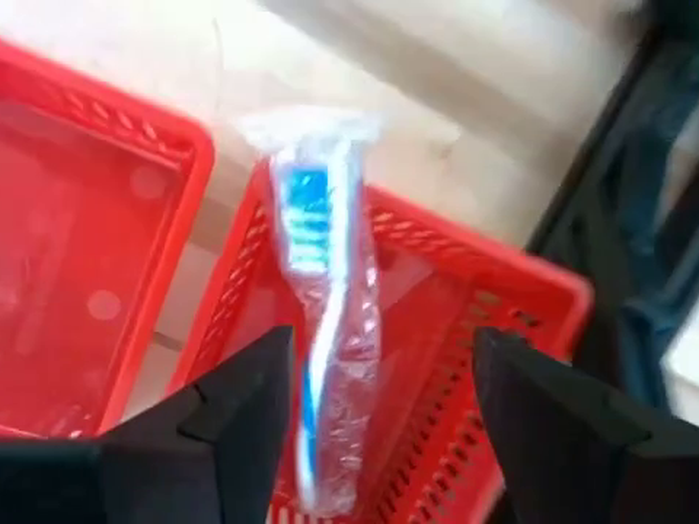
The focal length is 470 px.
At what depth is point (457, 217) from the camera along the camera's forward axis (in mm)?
195

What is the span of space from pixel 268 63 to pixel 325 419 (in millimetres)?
125

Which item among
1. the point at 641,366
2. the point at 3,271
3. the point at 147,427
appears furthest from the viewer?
the point at 3,271

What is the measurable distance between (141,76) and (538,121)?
15.2 centimetres

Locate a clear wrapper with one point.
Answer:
(326,304)

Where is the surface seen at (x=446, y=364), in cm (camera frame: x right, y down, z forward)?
(4.0, 4.2, 19.5)

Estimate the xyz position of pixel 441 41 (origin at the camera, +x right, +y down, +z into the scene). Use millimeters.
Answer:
(35, -83, 179)

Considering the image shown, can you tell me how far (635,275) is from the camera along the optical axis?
0.156 meters

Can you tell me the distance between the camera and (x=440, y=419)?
18.3 centimetres

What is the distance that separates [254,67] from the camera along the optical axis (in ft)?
0.556

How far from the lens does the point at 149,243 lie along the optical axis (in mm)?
173

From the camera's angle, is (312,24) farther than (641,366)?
Yes

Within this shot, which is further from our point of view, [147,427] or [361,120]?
[361,120]

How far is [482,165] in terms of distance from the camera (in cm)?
19.2

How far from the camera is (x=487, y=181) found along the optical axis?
193 mm

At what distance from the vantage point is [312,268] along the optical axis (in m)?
0.127

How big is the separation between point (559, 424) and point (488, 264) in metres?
0.087
